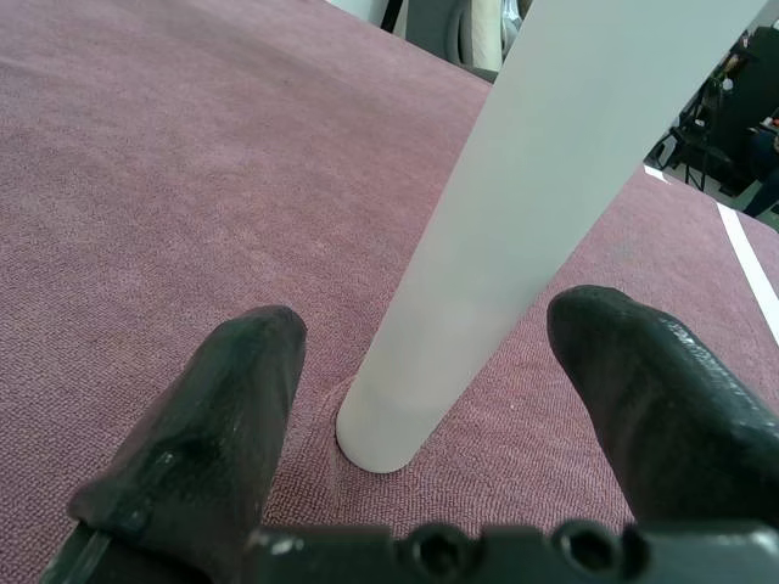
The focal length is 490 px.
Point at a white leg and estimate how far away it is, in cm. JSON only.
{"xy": [597, 78], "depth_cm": 7.9}
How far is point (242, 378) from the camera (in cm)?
7.2
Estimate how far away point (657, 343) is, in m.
0.08
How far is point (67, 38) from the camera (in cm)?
32.4
